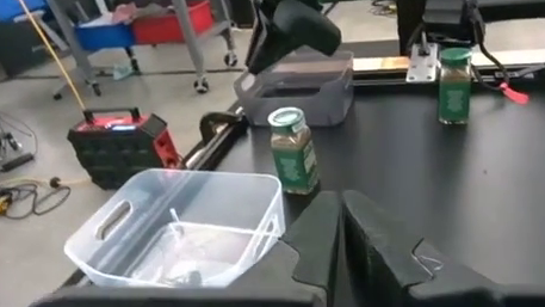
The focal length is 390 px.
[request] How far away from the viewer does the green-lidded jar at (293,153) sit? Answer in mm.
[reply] 477
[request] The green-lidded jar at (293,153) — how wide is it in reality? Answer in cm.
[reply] 5.2
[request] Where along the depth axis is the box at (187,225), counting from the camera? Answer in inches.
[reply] 19.5
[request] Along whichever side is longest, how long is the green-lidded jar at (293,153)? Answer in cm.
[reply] 11.6
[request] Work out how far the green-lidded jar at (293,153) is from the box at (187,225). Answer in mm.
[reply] 167
